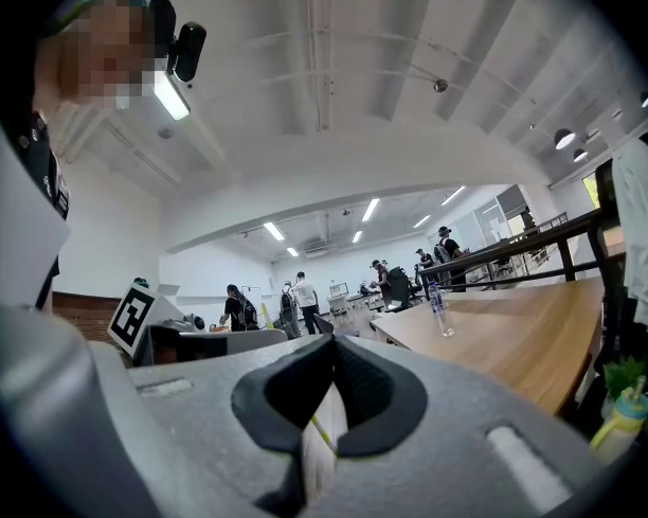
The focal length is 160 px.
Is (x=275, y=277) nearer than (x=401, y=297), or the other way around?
(x=401, y=297)

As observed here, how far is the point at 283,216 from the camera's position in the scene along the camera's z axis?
6.822 ft

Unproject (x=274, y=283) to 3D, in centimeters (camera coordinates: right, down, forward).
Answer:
(-185.6, 91.9, 586.8)

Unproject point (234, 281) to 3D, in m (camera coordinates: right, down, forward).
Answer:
(-2.440, 0.610, 4.044)

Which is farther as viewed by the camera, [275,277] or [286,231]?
[275,277]

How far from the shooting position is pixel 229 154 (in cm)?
213.4

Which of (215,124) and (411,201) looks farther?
(411,201)

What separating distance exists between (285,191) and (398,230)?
5.21 metres

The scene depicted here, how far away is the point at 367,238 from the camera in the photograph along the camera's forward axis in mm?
5835

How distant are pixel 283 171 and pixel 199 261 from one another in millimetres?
2651

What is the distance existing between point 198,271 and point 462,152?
5851 millimetres

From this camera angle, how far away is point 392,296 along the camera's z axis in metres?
2.33

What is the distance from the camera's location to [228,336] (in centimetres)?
12.0

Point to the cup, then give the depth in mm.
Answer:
[446,326], 568 mm

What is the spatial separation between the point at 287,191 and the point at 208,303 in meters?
2.91

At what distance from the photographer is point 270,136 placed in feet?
6.95

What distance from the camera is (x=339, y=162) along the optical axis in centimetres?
206.3

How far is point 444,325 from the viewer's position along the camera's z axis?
57.4 centimetres
